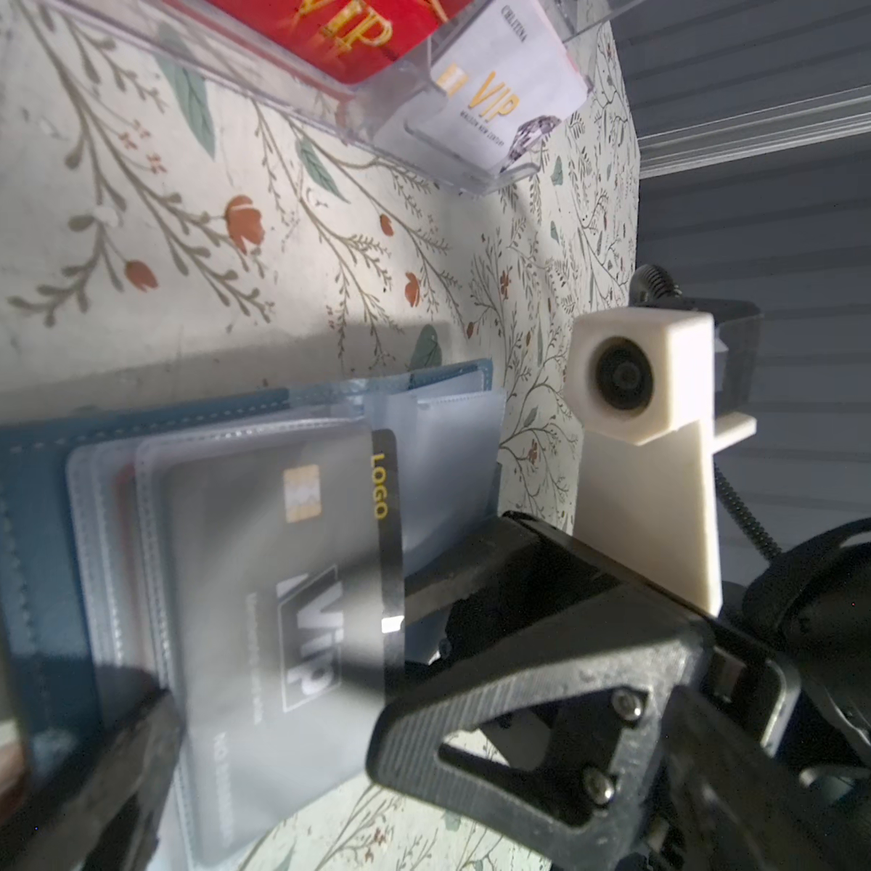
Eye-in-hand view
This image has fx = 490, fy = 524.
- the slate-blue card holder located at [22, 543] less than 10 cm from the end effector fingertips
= Yes
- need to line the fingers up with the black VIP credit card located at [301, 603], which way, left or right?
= left
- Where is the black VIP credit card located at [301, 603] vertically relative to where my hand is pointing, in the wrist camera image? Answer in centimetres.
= up by 0.4
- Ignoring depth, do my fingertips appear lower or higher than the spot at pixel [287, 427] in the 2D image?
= Lower
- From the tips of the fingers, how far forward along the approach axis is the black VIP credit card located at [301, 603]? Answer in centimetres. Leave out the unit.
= 2.5
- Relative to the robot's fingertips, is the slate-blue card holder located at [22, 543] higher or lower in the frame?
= Higher
